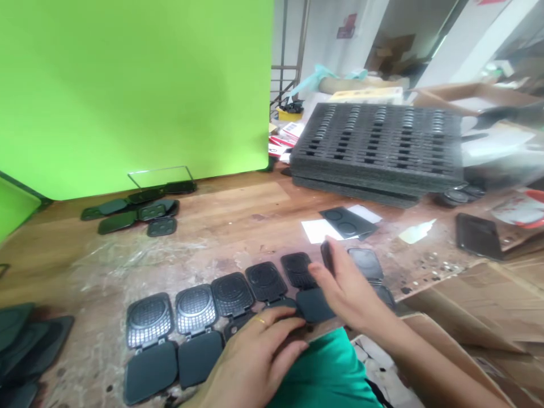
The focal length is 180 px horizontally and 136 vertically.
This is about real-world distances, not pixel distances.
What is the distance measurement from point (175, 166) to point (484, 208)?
36.61 inches

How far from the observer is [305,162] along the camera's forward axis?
0.414 m

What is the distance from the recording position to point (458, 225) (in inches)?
17.88

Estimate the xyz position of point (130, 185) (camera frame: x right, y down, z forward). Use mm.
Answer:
(-401, -70, 523)

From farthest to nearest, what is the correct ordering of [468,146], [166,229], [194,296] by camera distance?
1. [468,146]
2. [166,229]
3. [194,296]

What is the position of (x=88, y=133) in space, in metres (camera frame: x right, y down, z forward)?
(-0.420, -0.215, 0.427)

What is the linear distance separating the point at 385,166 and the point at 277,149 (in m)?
0.479

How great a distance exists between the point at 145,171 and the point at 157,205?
14.2cm

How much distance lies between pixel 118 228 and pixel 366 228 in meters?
0.593

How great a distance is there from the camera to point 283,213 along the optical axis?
48.2 centimetres

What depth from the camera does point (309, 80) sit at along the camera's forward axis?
0.788 meters

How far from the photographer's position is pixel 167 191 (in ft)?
1.766

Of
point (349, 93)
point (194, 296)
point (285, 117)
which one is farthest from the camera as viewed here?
point (285, 117)

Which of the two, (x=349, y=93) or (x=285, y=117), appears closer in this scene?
(x=349, y=93)

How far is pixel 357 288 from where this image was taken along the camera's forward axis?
21.0cm

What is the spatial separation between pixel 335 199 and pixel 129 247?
53.4 centimetres

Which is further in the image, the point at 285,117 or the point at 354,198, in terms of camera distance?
the point at 285,117

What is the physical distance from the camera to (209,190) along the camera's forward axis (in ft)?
1.823

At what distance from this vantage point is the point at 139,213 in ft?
1.486

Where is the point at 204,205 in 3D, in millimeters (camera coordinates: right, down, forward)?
(-183, 6, 496)

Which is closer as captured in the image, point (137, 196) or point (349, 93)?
point (137, 196)

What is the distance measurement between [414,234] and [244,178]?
1.658 ft

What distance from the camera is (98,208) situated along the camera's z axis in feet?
1.561
